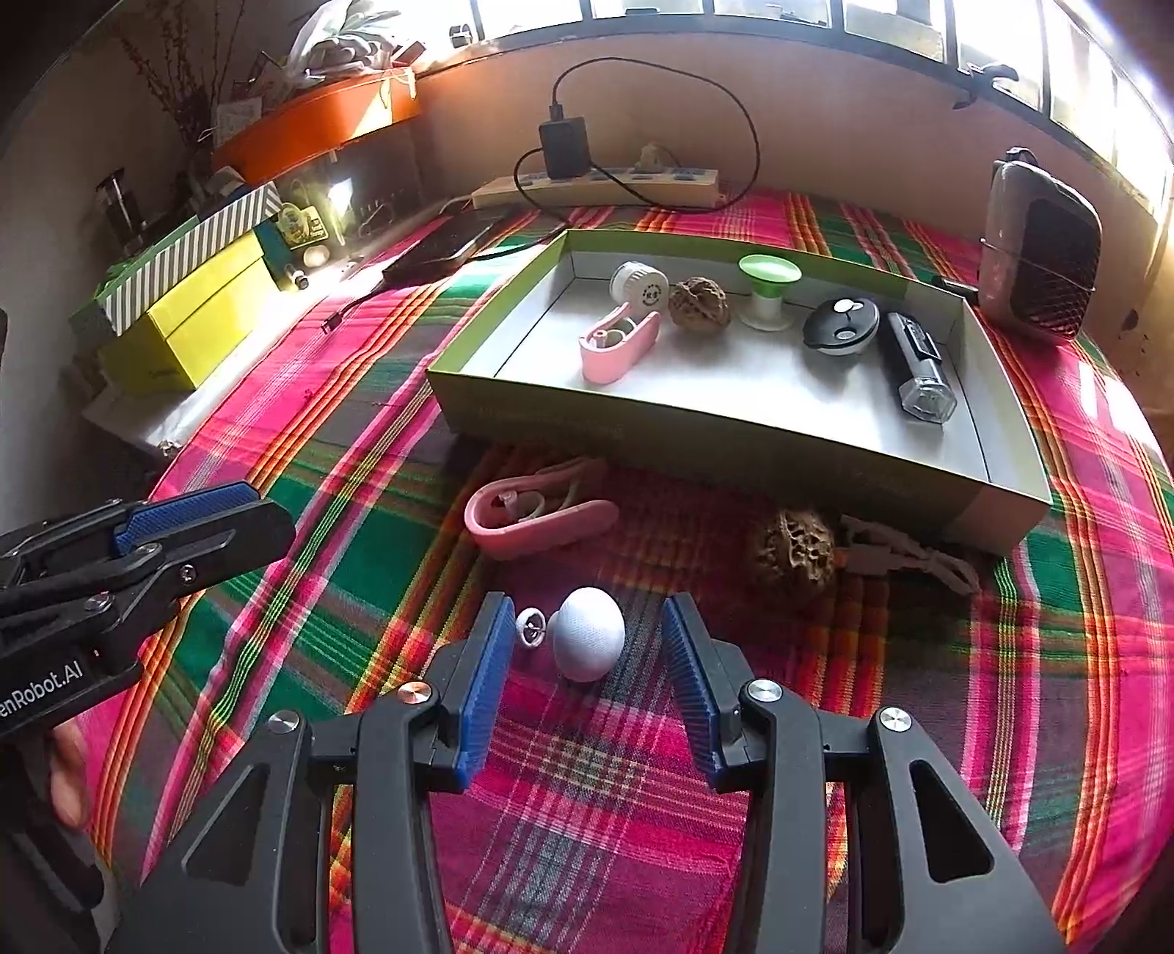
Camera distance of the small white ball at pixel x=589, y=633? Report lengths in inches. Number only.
4.3
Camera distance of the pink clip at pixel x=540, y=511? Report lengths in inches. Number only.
5.6
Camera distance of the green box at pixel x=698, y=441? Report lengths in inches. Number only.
5.5
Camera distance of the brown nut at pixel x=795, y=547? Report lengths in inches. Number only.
4.5
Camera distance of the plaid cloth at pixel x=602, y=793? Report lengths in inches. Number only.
4.0
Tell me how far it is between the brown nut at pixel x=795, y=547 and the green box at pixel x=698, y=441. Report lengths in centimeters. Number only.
4.6
